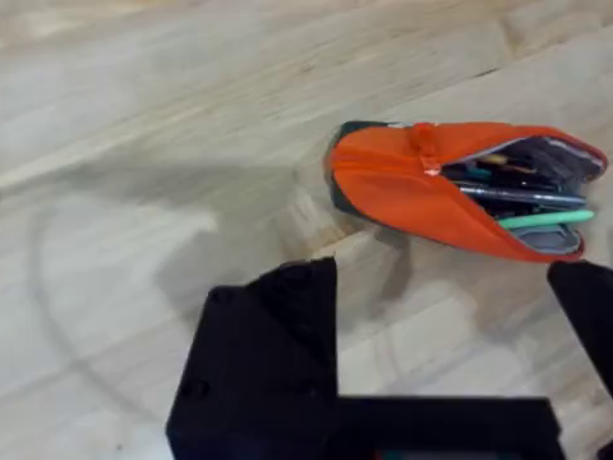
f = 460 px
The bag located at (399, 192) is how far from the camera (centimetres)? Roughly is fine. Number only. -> 34
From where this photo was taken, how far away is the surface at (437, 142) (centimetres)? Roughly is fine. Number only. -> 33
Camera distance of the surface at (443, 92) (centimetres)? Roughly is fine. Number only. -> 43
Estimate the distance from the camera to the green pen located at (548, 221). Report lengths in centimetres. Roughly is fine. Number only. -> 40
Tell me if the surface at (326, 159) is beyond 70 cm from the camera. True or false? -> False.
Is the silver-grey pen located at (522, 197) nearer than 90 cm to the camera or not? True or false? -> True.
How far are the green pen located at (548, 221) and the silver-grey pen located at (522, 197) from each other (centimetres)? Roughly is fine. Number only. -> 3
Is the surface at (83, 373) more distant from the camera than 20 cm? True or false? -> True.
